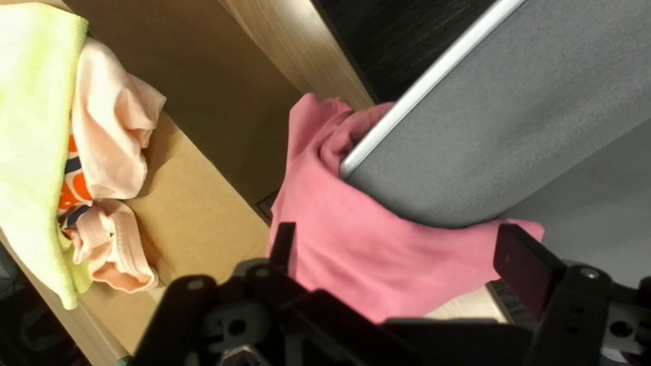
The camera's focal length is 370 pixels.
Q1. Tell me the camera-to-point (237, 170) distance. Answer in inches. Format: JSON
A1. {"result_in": 14.4}

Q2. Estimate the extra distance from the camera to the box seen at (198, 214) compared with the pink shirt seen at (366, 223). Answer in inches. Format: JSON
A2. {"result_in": 7.0}

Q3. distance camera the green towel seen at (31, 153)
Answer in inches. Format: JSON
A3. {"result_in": 13.7}

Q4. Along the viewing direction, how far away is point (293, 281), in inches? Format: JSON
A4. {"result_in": 4.4}

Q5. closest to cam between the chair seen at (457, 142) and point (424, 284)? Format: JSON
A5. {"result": "chair seen at (457, 142)"}

